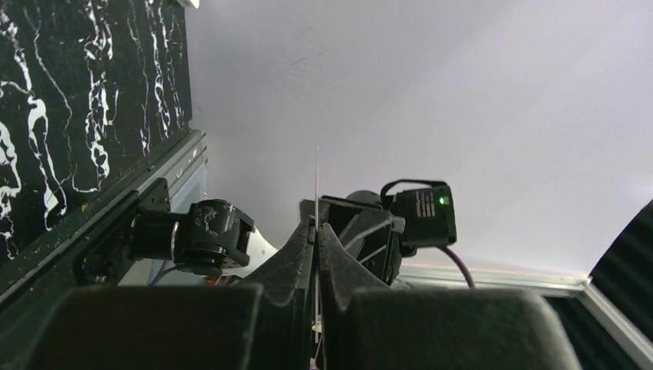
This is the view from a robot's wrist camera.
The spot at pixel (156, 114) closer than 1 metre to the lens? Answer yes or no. Yes.
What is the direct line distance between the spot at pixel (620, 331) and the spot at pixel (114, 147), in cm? About 100.0 centimetres.
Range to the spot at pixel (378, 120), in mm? About 640 millimetres.
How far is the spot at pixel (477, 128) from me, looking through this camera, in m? About 0.640 metres.
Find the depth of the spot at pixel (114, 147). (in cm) About 37.4 centimetres.
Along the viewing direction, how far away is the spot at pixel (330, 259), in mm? About 96 millimetres.
